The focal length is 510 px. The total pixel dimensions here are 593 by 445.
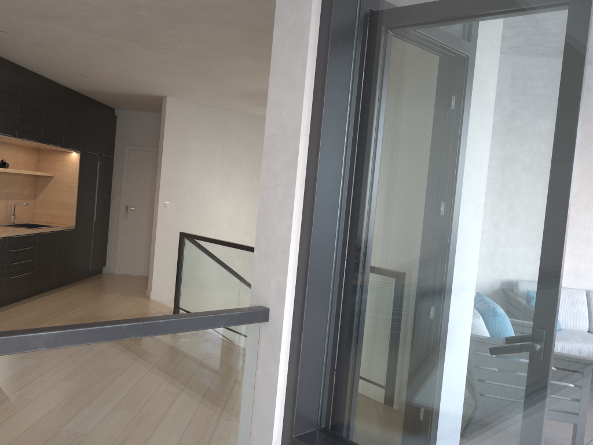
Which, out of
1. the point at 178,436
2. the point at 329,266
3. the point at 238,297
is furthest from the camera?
the point at 238,297

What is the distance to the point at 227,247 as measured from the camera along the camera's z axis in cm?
538

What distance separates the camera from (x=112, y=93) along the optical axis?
6936mm

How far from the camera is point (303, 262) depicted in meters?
1.84

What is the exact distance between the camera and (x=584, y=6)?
1.30 m

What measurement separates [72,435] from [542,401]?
1293 mm

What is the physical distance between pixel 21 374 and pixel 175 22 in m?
3.01

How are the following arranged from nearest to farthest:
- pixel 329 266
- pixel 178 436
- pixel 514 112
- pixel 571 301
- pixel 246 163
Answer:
pixel 571 301 → pixel 514 112 → pixel 178 436 → pixel 329 266 → pixel 246 163

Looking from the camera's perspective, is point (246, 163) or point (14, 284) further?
point (246, 163)

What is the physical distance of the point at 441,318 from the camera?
1.57 metres

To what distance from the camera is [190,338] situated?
1698mm

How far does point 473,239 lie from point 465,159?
241 millimetres

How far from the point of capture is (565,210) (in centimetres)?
132

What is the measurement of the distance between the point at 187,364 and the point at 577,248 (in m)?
1.21

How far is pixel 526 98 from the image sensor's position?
140cm

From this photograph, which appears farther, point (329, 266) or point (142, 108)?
point (142, 108)

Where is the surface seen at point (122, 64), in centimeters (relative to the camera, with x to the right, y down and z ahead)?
(-175, -159, 516)

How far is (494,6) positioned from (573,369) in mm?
1017

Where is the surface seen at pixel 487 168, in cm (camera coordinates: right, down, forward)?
(55, -15, 148)

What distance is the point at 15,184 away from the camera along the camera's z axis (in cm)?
675

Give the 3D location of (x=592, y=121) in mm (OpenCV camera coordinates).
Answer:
(740, -252, 1283)

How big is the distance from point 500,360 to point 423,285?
0.31 metres
